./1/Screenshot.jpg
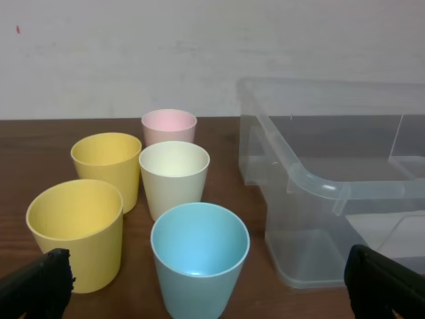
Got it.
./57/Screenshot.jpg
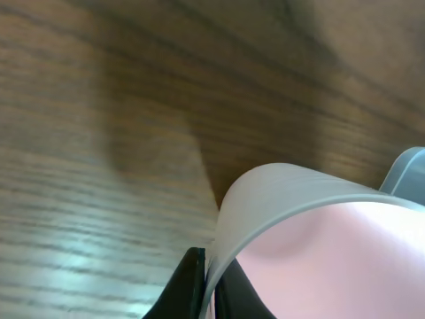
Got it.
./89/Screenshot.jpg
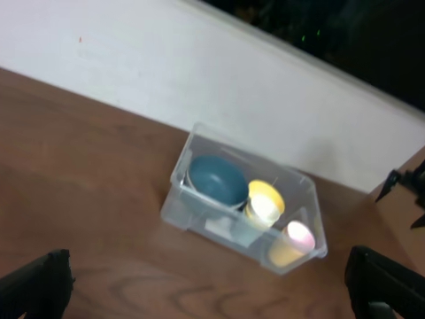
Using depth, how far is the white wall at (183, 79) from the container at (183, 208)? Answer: 415 mm
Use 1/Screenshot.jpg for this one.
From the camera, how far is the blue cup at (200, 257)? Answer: 278 mm
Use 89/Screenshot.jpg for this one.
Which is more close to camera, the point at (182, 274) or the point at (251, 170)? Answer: the point at (182, 274)
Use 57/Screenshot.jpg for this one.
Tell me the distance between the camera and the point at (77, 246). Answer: 144 mm
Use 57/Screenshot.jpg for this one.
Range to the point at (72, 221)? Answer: 141 mm
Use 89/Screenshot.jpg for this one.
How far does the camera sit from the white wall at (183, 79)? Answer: 858 mm
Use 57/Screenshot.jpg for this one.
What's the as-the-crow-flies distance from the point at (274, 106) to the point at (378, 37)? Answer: 74 mm
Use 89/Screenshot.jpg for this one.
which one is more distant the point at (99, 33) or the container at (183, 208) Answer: the point at (99, 33)
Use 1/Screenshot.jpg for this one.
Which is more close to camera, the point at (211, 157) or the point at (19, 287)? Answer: the point at (19, 287)
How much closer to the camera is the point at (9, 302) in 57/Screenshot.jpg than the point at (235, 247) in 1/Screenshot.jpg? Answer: 104 mm
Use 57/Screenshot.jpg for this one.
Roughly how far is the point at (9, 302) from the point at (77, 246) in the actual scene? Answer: 43 mm
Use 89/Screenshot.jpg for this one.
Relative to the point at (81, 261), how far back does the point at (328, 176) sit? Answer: 647 mm
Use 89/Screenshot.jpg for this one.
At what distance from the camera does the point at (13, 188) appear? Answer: 565 mm
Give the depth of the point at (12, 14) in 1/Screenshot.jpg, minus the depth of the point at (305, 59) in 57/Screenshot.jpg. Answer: 312 mm
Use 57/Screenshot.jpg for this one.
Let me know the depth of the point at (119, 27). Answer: 132 mm
